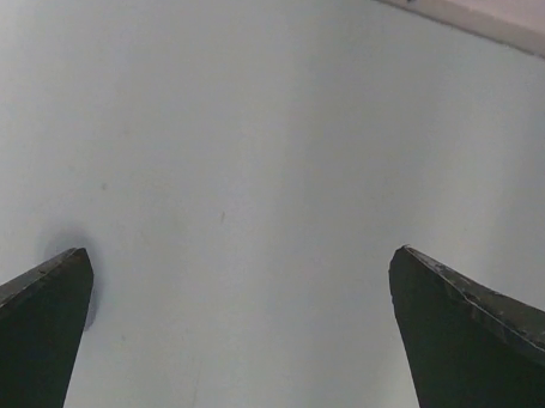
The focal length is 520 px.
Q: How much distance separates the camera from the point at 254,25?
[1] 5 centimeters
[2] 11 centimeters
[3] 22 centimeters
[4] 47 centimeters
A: 4
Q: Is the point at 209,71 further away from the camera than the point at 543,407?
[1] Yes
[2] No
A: 1
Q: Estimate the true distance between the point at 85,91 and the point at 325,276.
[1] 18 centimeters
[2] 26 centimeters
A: 2
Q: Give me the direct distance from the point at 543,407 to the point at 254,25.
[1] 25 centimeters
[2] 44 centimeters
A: 2
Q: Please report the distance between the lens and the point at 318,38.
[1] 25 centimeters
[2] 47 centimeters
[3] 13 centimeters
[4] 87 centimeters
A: 2
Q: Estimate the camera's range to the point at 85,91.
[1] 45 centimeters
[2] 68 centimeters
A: 1
